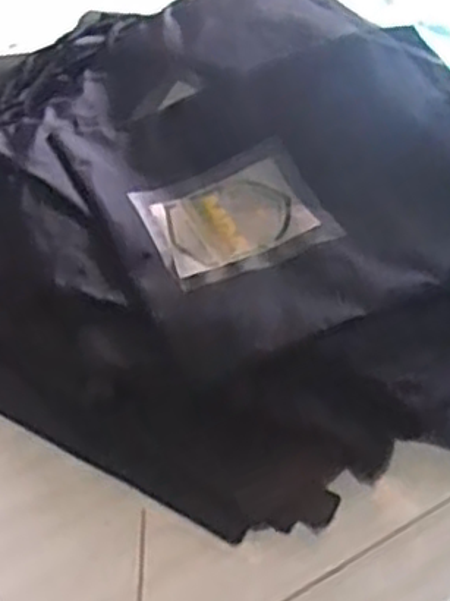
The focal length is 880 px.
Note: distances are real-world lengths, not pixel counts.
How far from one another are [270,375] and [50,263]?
214 millimetres

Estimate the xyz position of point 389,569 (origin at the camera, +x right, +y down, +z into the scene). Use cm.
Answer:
(11.2, 18.3, 62.0)

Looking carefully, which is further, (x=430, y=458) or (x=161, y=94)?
(x=161, y=94)

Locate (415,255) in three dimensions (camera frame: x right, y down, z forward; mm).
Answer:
(159, -38, 731)

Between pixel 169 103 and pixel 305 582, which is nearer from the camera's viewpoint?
pixel 305 582

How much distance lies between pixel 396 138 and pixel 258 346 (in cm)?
24.4

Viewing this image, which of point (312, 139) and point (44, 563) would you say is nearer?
point (44, 563)

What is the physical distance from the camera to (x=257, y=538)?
25.28 inches

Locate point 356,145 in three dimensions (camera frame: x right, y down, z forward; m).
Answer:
(0.120, -0.141, 0.788)

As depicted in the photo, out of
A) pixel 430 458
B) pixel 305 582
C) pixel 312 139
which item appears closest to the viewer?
pixel 305 582

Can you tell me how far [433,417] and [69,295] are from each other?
0.31 meters

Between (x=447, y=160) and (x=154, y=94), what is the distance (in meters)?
0.28

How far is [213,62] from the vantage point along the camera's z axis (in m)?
0.82

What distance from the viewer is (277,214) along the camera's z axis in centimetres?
75.8

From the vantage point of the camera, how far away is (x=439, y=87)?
80.4 centimetres

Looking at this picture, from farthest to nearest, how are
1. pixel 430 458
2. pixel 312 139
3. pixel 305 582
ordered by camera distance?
pixel 312 139 > pixel 430 458 > pixel 305 582

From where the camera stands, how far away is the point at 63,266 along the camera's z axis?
746 mm

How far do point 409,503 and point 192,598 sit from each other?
0.17 m

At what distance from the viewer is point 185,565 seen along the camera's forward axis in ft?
2.05

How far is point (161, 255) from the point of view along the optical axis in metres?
0.72

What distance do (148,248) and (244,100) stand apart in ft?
0.62

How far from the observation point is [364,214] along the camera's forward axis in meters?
0.76

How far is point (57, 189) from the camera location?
78.2 cm
